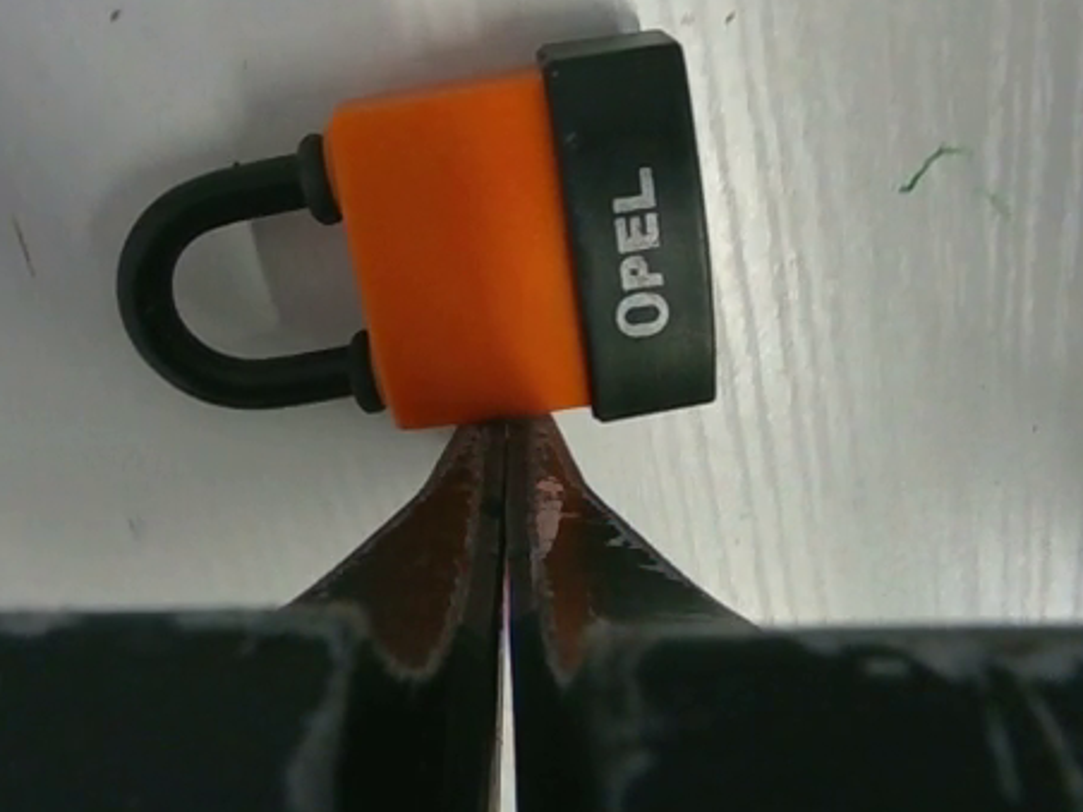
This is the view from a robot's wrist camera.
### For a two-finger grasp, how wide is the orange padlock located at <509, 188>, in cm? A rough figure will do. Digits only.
4

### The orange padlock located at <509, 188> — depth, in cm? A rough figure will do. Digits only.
12

